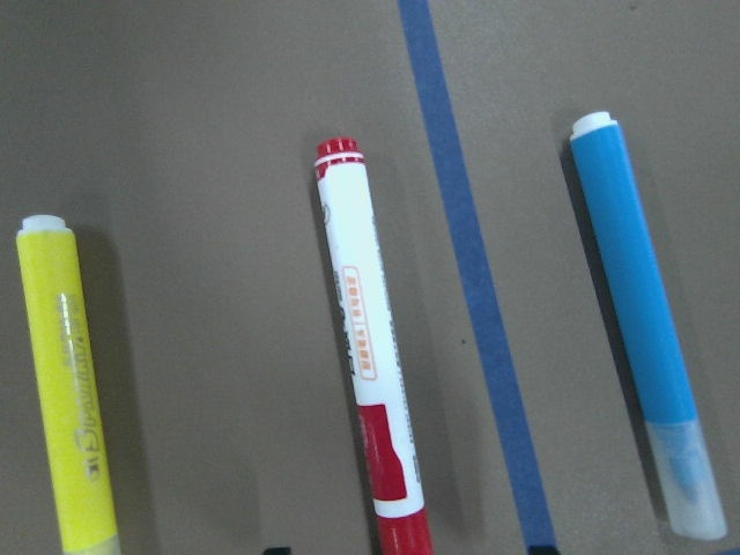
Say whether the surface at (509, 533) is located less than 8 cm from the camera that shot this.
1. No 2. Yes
1. No
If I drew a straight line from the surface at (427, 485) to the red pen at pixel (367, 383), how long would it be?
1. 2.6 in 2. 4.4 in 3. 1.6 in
3. 1.6 in
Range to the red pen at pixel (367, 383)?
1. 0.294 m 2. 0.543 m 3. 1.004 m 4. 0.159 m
4. 0.159 m
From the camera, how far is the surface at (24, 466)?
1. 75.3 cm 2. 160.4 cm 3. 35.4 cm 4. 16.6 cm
4. 16.6 cm
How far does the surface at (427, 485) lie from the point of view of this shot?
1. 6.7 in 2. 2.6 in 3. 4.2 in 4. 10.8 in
1. 6.7 in
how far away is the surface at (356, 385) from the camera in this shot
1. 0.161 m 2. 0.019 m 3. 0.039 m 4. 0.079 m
1. 0.161 m
